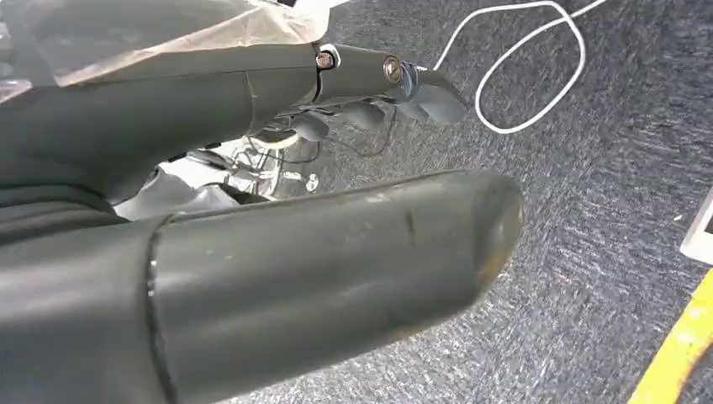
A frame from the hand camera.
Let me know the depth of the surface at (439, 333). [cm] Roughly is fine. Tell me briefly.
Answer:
66 cm.
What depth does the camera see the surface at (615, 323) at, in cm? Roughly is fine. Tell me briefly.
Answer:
Close to 51 cm.
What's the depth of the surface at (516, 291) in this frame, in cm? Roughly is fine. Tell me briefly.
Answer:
60 cm or so.
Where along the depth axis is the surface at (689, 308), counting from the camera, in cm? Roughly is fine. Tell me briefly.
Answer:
It's about 46 cm away.
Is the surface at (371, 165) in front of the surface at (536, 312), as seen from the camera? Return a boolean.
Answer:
False
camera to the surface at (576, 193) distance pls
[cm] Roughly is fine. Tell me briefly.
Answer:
Somewhere near 58 cm.
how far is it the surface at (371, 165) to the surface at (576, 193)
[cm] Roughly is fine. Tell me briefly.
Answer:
It's about 45 cm.
